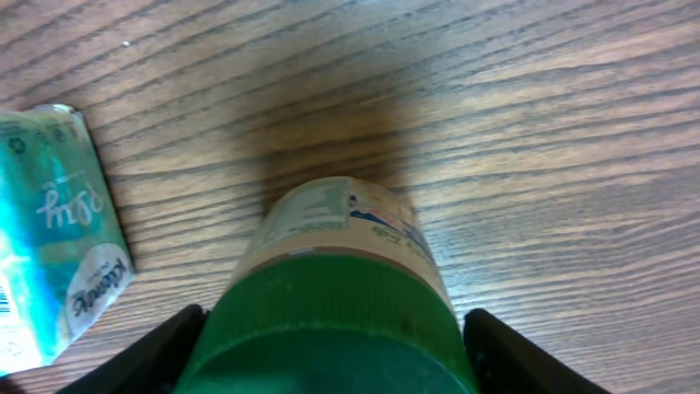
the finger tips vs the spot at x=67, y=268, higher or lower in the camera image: lower
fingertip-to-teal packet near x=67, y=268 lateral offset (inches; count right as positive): -3
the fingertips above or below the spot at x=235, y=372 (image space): above
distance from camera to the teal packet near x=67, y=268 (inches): 4
